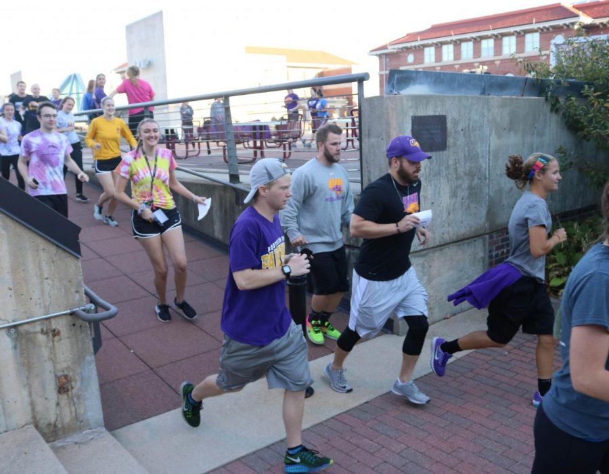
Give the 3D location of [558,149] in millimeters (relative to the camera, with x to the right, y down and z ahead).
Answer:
(3255, -1123, 7770)

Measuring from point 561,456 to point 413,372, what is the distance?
262cm

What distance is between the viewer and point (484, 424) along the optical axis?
4160 mm

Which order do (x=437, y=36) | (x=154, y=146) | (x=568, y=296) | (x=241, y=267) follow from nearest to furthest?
(x=568, y=296) < (x=241, y=267) < (x=154, y=146) < (x=437, y=36)

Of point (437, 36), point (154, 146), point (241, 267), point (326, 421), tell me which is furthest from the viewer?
point (437, 36)

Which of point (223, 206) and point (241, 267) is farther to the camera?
point (223, 206)

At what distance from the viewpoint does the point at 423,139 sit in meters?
5.82

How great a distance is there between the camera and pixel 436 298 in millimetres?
6250

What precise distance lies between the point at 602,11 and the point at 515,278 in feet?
189

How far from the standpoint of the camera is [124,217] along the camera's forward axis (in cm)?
938

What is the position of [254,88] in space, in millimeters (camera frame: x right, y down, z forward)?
(-594, -1750, 7145)

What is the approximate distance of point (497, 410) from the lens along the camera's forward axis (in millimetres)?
4383

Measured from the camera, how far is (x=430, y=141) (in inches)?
233

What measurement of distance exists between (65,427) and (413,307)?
246cm

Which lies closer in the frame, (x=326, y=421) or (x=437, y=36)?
(x=326, y=421)

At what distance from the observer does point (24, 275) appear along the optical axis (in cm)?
353

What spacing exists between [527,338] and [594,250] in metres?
4.08

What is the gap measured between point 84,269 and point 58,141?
60.5 inches

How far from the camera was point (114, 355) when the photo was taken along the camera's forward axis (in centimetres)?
517

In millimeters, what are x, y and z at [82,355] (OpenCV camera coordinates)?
(-1389, 738, 3789)

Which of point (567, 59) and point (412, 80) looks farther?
point (567, 59)

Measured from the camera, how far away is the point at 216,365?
5059 millimetres

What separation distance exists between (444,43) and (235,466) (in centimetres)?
7156
